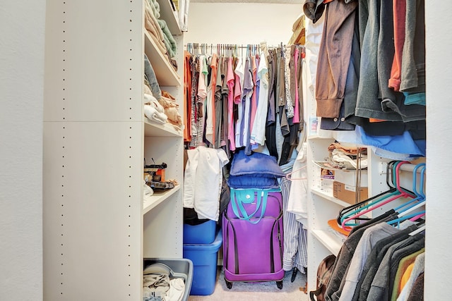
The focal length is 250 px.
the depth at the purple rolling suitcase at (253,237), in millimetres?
Somewhere near 1804 millimetres.
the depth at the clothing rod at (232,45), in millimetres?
Somewhere near 2124 millimetres.
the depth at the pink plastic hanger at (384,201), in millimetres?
Somewhere near 1094 millimetres.
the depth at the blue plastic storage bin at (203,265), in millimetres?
Somewhere near 1751 millimetres.
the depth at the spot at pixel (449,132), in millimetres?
Somewhere near 603 millimetres.
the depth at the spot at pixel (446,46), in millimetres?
Somewhere near 608 millimetres.
